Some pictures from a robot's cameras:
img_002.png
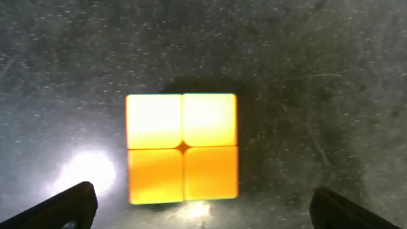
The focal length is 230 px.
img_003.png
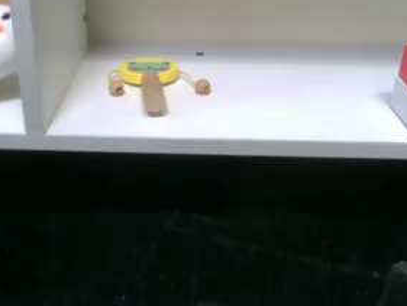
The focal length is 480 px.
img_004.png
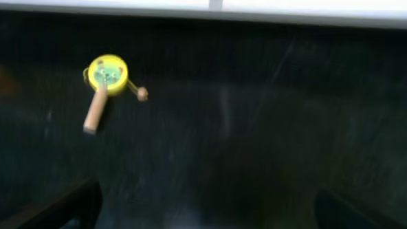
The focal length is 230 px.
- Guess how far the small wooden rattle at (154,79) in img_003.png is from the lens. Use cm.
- around 38 cm
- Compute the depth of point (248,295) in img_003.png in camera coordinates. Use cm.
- around 33 cm
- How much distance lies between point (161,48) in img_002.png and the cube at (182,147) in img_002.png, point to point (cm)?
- around 8 cm
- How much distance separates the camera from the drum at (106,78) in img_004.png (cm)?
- around 29 cm
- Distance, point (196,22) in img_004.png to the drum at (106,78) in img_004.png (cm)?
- around 16 cm
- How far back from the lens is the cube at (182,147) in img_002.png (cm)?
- around 10 cm
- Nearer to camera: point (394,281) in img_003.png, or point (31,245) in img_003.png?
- point (394,281) in img_003.png
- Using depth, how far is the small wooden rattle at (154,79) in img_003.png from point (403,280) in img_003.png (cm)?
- around 30 cm
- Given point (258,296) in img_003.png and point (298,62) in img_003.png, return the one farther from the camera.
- point (298,62) in img_003.png
